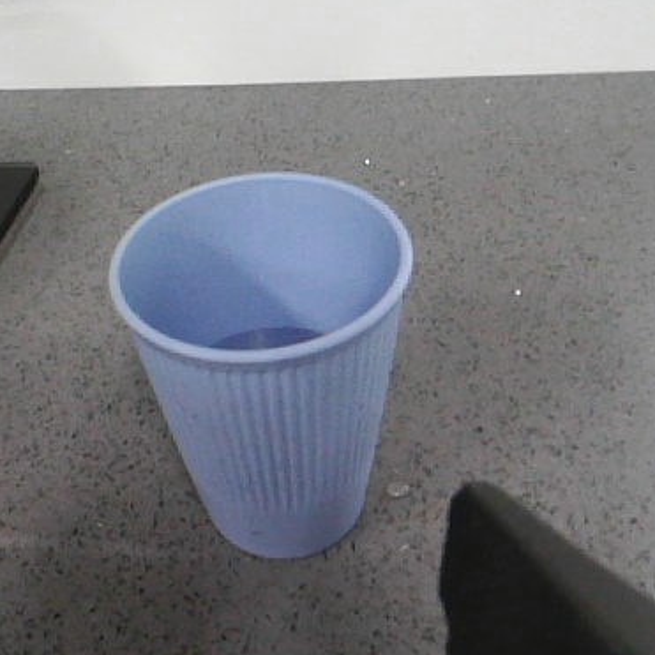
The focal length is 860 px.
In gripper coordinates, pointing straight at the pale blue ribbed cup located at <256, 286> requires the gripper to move down.
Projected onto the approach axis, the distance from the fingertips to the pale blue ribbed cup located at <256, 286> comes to 17 cm.
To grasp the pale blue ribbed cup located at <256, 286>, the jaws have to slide right.
